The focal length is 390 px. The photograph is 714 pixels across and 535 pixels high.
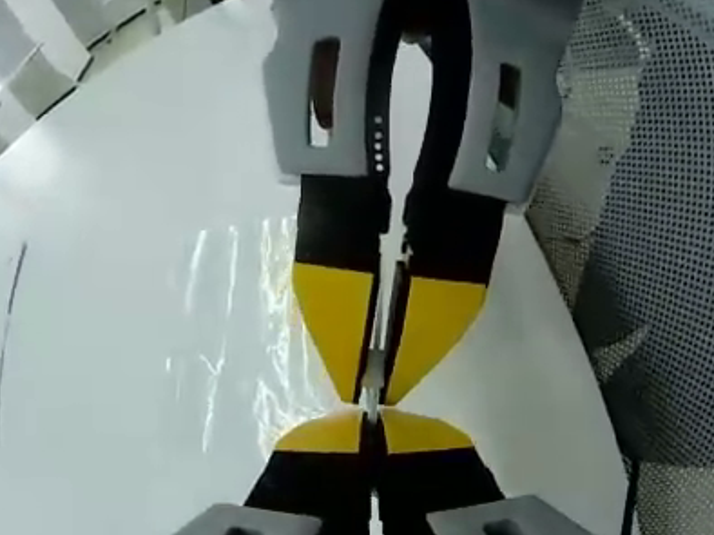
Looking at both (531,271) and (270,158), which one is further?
(270,158)

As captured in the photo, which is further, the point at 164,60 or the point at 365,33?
the point at 164,60

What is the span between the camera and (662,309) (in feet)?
0.538

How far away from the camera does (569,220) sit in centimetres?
22.1

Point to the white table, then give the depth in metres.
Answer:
(84, 394), 0.266 metres

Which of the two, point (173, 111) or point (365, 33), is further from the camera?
point (173, 111)

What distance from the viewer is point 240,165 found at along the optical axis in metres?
0.329

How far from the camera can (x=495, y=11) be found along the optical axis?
74 mm

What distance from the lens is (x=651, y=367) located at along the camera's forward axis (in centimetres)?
17.2

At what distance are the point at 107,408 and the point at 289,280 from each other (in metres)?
0.194

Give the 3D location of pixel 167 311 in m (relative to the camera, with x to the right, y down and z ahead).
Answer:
(-0.150, 0.037, 0.279)

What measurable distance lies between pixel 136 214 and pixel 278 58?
33.0 cm

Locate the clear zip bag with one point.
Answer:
[249,321]

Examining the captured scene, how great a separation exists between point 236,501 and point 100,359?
0.179 meters

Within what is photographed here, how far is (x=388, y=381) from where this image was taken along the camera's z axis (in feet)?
0.394

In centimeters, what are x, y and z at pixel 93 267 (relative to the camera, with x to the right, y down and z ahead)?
(-27.4, 0.7, 33.1)

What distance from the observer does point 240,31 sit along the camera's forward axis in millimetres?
479

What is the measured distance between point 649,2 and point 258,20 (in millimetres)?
529

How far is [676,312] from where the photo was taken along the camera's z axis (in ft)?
0.506
